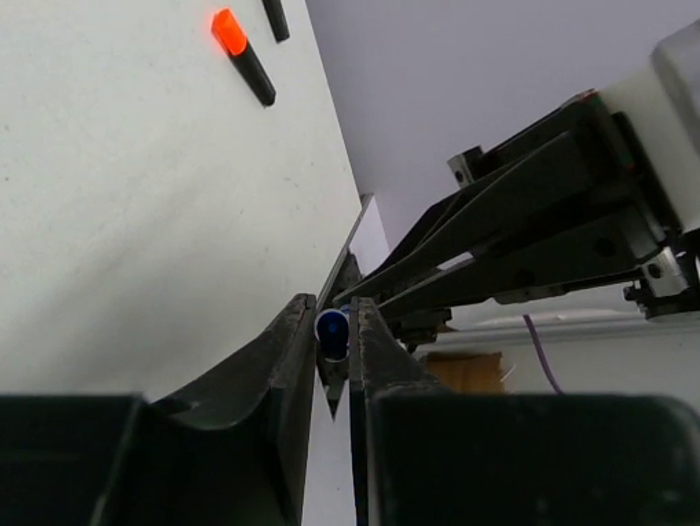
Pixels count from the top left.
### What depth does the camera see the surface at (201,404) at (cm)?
7.5

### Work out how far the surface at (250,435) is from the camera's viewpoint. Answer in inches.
2.4

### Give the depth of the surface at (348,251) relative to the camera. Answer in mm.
758

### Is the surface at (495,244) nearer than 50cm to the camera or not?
Yes.

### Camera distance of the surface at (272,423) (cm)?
7.6

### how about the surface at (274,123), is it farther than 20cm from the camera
Yes.

